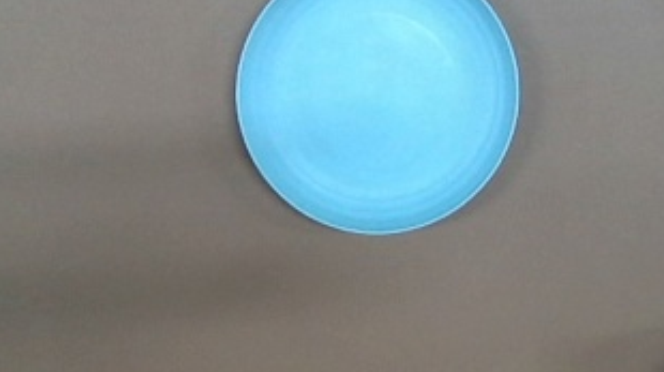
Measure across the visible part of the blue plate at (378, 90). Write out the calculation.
True span ≈ 20.3 cm
Edge pixels: (236, 93), (519, 93)
Span in pixels = 519 - 236 = 283 px
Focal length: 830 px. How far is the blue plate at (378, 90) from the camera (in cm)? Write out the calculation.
Depth = focal length * true span / span in pixels = 830 * 20.3 / 283 = 59.5 cm
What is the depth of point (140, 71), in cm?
60.5
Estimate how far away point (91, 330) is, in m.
0.648
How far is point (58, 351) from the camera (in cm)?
65.3
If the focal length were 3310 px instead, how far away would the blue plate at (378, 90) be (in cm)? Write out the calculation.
Depth = focal length * true span / span in pixels = 3310 * 20.3 / 283 = 237.4 cm
